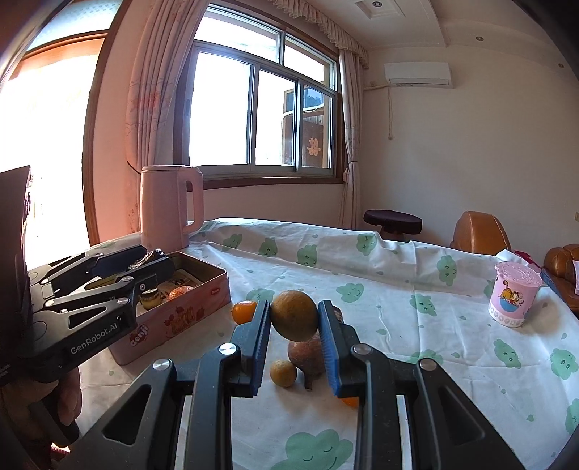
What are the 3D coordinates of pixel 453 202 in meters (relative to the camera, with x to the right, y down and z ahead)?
(1.716, -0.499, 1.870)

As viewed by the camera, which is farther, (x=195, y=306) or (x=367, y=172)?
(x=367, y=172)

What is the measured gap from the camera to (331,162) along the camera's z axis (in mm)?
2270

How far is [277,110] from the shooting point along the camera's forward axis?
5.389 feet

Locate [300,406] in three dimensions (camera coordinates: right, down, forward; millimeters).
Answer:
(7, 139, 160)

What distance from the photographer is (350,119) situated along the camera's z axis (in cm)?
202.6

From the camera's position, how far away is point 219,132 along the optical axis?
1324 mm

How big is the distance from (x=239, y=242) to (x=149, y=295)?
0.914 feet

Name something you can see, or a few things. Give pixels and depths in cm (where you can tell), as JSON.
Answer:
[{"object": "pale band", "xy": [150, 298]}, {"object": "yellow-brown fruit", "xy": [294, 315], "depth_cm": 11.0}, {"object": "reddish fruit", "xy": [308, 356], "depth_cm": 18.0}, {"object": "tin", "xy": [174, 322], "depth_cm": 23.3}, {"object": "small yellow fruit", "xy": [283, 373], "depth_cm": 17.8}, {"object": "orange fruit", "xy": [181, 292]}]

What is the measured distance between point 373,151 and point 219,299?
2603mm

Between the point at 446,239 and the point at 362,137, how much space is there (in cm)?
154.9

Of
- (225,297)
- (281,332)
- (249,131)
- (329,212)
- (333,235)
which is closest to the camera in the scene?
(281,332)

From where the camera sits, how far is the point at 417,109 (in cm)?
182.5

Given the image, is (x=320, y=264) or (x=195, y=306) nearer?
(x=195, y=306)

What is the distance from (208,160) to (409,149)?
2.066m

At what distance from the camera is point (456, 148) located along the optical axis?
1.682 metres

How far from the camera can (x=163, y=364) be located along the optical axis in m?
0.062

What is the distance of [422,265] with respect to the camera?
373 millimetres
